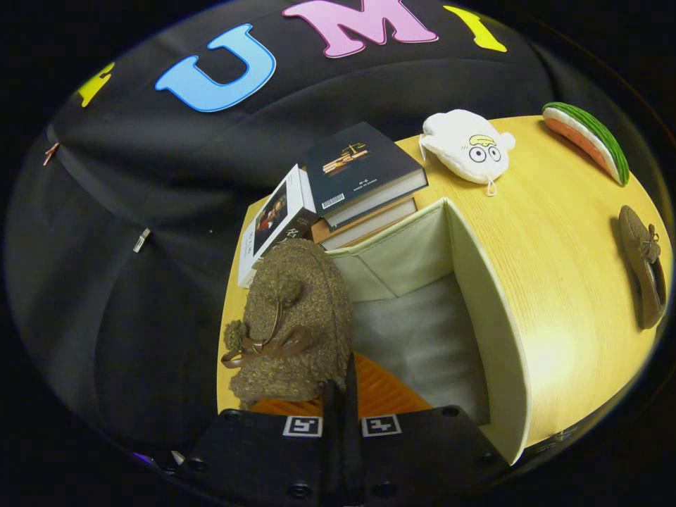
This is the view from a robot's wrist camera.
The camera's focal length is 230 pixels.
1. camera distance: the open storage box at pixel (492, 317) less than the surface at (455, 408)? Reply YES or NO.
NO
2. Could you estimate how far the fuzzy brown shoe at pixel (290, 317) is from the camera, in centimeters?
12.9cm
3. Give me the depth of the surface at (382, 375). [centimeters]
10.2cm
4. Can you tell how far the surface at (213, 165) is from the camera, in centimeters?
61.4cm
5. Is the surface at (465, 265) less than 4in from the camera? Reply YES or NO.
NO
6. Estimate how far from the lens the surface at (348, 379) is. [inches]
3.9in
